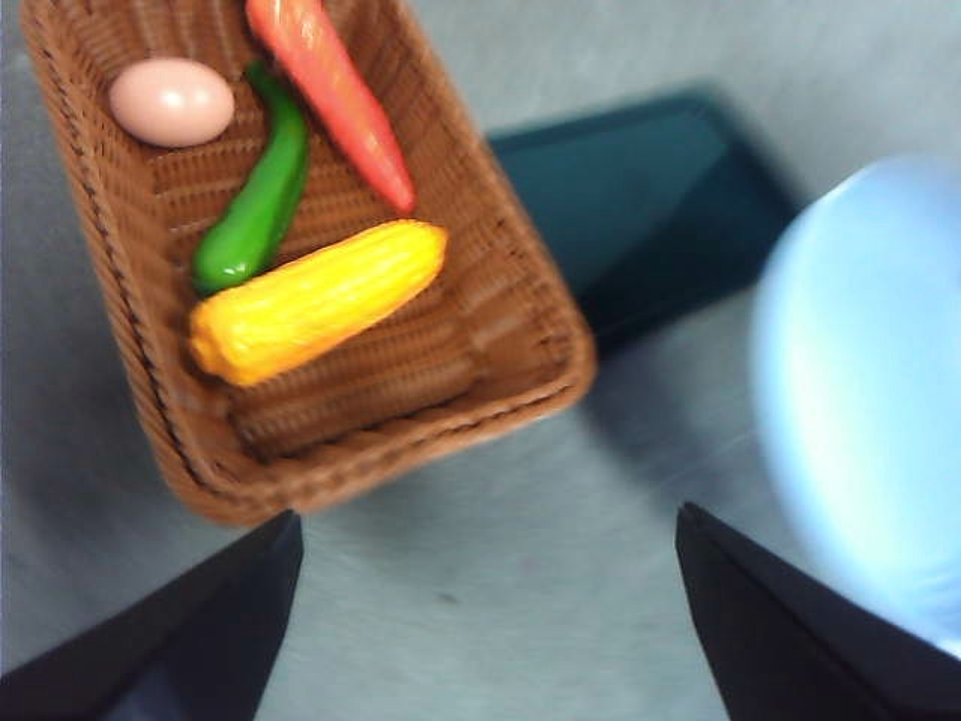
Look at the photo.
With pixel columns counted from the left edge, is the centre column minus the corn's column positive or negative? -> positive
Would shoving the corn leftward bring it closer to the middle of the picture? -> no
